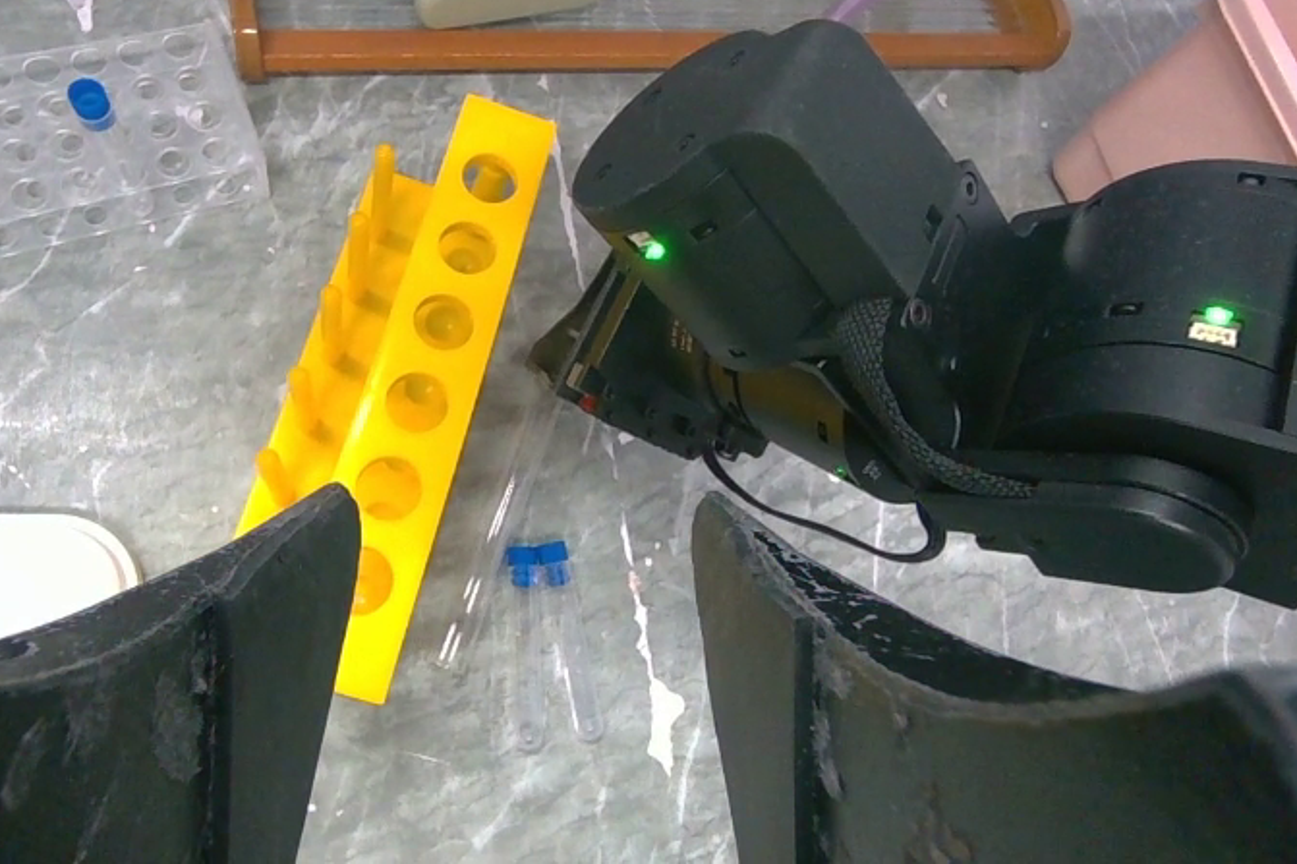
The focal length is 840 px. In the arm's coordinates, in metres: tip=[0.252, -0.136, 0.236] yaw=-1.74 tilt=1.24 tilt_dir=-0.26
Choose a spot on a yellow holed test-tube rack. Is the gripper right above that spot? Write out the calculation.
Yellow holed test-tube rack: pixel (387, 375)
Spot straight below the gripper: (409, 616)
Error right in the picture ≈ -0.021 m
Error up in the picture ≈ 0.073 m
Picture right, in the arm's axes = (cos(yaw), sin(yaw)) = (cos(-1.74), sin(-1.74)) = (-0.168, -0.986)
Picture up, in the arm's axes = (-sin(yaw), cos(yaw)) = (0.986, -0.168)
Move = error right * picture right + error up * picture up = -0.021 * (-0.168, -0.986) + 0.073 * (0.986, -0.168) = (0.076, 0.008) m
Goal = tip + move = (0.252, -0.136) + (0.076, 0.008) = (0.328, -0.128) m
Length of the move = sqrt(0.076^2 + 0.008^2) = 0.076 m
Lined up (within 0.02 m)? 0.076 >= 0.02, so no
